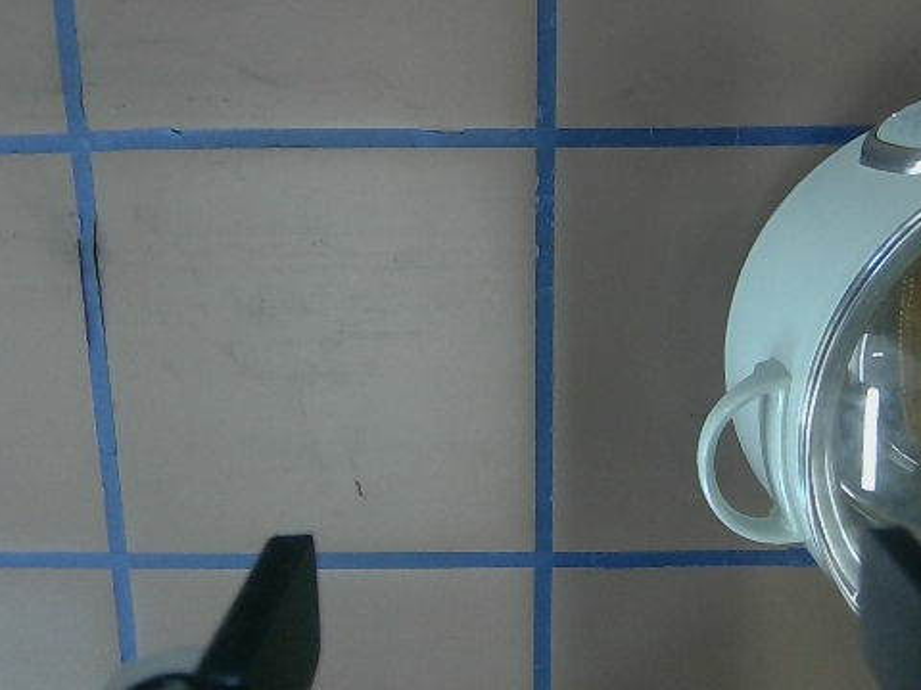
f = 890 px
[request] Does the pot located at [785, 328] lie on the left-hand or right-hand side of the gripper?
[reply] right
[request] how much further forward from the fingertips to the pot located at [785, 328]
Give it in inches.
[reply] 8.1
